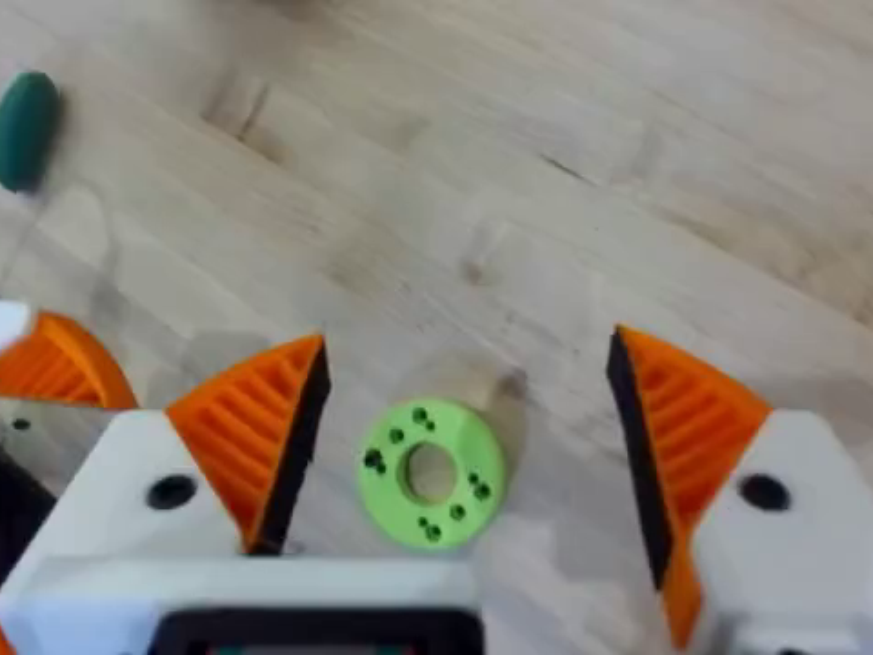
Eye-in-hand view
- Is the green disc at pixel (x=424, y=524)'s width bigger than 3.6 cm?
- Yes.
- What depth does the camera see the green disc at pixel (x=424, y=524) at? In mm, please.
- Approximately 389 mm.
